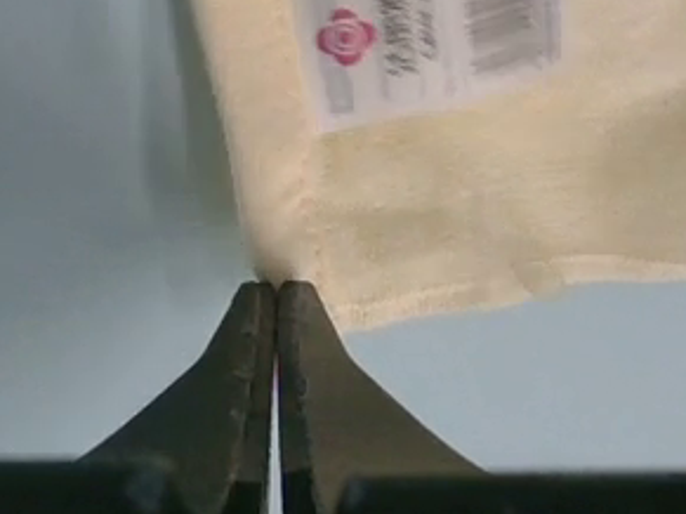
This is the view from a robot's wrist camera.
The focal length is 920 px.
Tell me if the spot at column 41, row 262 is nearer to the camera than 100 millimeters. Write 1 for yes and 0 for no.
0
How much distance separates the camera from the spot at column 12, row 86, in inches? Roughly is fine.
Roughly 5 inches.
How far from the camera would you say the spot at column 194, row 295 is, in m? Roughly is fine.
Its depth is about 0.16 meters.
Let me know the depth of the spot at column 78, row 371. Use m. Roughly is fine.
It's roughly 0.16 meters from the lens.
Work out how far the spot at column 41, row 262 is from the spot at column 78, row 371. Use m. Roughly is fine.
About 0.02 meters apart.
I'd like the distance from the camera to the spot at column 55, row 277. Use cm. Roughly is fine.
It's 15 centimeters away.
